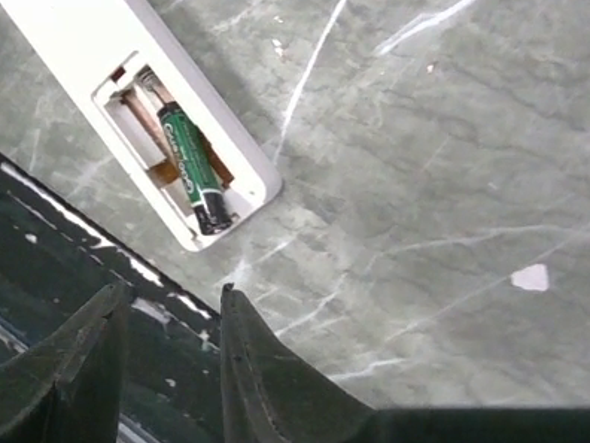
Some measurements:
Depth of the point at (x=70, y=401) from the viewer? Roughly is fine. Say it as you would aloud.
eighty-one millimetres
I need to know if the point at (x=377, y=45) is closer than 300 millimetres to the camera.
yes
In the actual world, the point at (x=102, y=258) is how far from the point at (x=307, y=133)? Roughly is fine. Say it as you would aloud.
ninety-two millimetres
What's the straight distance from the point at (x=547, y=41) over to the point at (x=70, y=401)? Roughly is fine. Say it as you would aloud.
one hundred sixty-one millimetres
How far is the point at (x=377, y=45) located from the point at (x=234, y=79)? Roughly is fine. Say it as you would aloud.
forty-six millimetres
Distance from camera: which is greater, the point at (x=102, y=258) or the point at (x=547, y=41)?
the point at (x=102, y=258)
